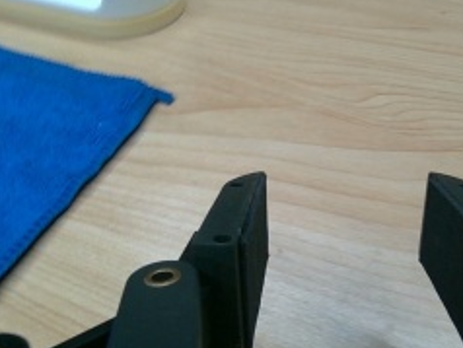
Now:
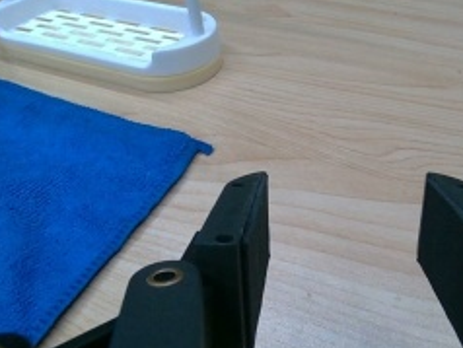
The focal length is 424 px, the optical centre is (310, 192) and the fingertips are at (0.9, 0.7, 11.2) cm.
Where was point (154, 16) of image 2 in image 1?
out of view
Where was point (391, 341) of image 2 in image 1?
[370, 297]
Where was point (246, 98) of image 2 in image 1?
[210, 43]
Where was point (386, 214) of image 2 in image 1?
[364, 163]
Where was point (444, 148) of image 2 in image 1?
[427, 93]
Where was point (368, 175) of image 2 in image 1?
[345, 123]
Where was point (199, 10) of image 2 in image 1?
out of view
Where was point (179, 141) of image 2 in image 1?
[135, 90]
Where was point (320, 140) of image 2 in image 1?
[292, 87]
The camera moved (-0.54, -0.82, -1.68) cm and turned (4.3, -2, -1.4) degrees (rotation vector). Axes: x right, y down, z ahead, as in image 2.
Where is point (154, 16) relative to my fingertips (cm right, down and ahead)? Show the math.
Same point in image 1: out of view, so can't triangulate
Estimated depth ≈ 29.2 cm
Right of the camera = (x - centre x) * depth / focal length = (154 - 310) * 29.2 / 424 = -10.7 cm
Down from the camera = (y - centre y) * depth / focal length = (16 - 192) * 29.2 / 424 = -12.1 cm
Offset = (right, down, depth) - fingertips = (-10.7, -12.1, 29.2) - (0.9, 0.7, 11.2) = (-11.6, -12.8, 18.0) cm
Would closing now pinch that exact spot? no
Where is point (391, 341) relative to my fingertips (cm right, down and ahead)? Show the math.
Same point in image 1: (370, 297)
Lens distortion: small
Corrected for the turn = (370, 297) rotated by (-4.3, 2, 1.4) degrees = (384, 334)
Disparity in x = 384 - 391 = -7 px, too small to triangulate
Estimated depth ≈ 14.8 cm
Right of the camera = (x - centre x) * depth / focal length = (391 - 310) * 14.8 / 424 = 2.8 cm
Down from the camera = (y - centre y) * depth / focal length = (341 - 192) * 14.8 / 424 = 5.2 cm
Offset = (right, down, depth) - fingertips = (2.8, 5.2, 14.8) - (0.9, 0.7, 11.2) = (1.9, 4.5, 3.6) cm
Would closing now pinch that exact spot? no
